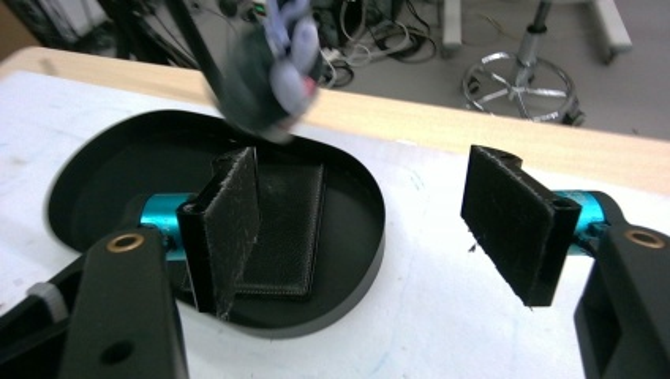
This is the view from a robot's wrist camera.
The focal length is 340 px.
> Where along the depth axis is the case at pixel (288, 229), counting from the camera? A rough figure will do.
0.26 meters.
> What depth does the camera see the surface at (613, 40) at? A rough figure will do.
1.22 meters.
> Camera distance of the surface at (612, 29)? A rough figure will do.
1.26 meters.
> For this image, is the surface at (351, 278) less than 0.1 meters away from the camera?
No.
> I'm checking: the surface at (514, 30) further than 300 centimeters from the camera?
No.
